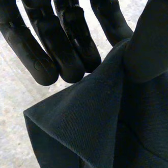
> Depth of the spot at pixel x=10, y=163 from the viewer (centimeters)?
roughly 62.2 cm
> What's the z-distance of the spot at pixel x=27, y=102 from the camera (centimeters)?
roughly 67.1 cm
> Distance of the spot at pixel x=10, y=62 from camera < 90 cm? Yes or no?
yes
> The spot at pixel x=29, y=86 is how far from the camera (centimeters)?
roughly 68.2 cm
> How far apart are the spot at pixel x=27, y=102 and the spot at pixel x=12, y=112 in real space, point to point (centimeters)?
roughly 5.5 cm
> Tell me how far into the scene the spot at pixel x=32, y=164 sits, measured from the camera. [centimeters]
roughly 64.1 cm
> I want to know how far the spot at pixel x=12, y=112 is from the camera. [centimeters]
roughly 64.9 cm
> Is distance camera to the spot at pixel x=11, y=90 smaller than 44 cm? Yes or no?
no
